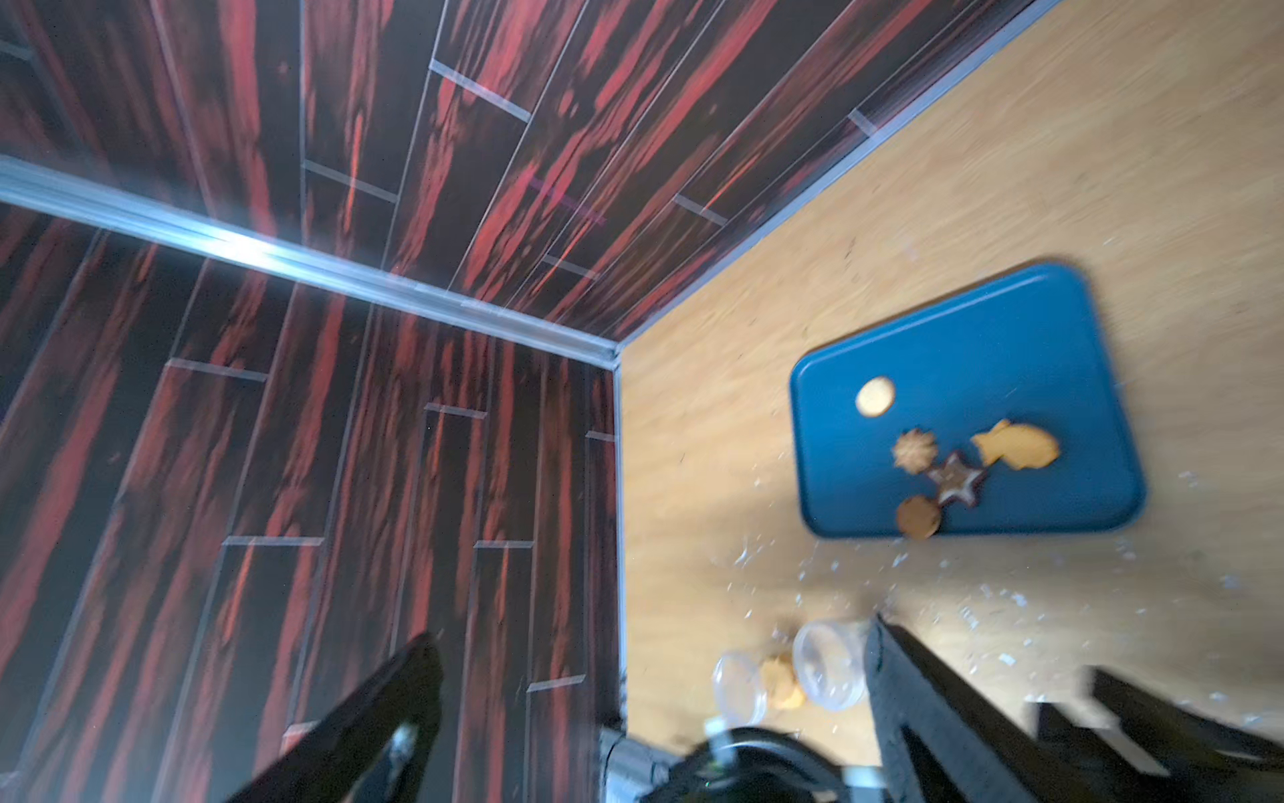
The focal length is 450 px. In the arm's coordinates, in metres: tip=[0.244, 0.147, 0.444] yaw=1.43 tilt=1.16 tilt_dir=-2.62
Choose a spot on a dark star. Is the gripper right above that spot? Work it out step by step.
Dark star: pixel (959, 479)
Spot straight below the gripper: (1134, 601)
Error right in the image ≈ -0.092 m
Error up in the image ≈ 0.096 m
Image right, in the arm's axes = (cos(yaw), sin(yaw)) = (cos(1.43), sin(1.43)) = (0.140, 0.990)
Image up, in the arm's axes = (-sin(yaw), cos(yaw)) = (-0.990, 0.140)
Move = error right · image right + error up · image up = -0.092 · (0.140, 0.990) + 0.096 · (-0.990, 0.140) = (-0.108, -0.078) m
New position = tip + move = (0.244, 0.147) + (-0.108, -0.078) = (0.136, 0.069) m
Length of the move = √((-0.108)² + (-0.078)²) = 0.133 m
Lined up (within 0.02 m)? 0.133 ≥ 0.02, so no
